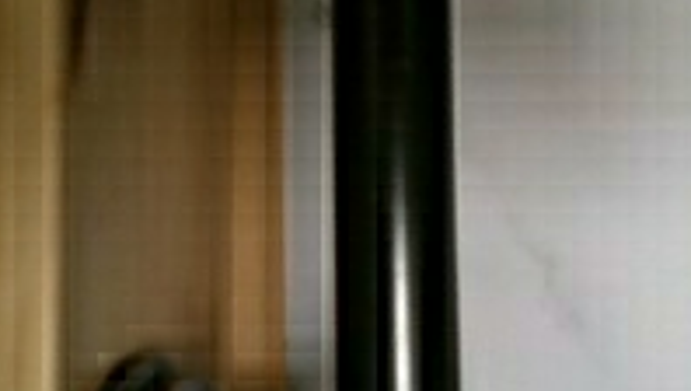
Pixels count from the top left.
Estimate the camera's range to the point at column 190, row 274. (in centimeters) Somewhere near 22.0 cm.
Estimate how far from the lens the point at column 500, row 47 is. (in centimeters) 26.6 cm.
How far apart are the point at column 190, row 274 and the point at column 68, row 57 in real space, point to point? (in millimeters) 75 mm
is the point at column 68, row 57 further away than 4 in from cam Yes.
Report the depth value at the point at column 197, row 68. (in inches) Close to 8.8 in.
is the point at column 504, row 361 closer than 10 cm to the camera No.
